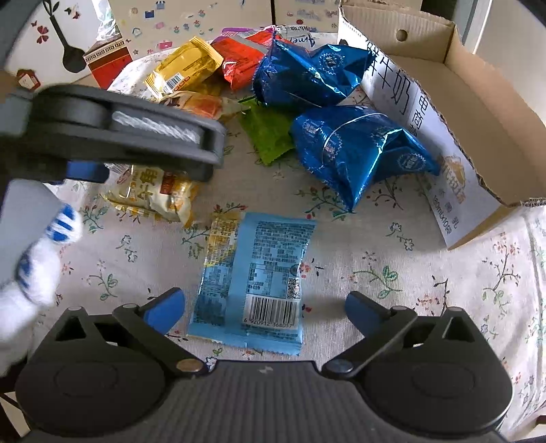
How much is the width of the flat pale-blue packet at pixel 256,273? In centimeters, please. About 6.2 cm across.
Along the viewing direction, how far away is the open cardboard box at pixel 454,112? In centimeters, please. 20.4 cm, roughly.
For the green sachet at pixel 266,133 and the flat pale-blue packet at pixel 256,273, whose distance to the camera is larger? The more distant is the green sachet.
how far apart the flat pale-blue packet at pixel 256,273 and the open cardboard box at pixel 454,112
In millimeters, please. It comes to 277 mm.
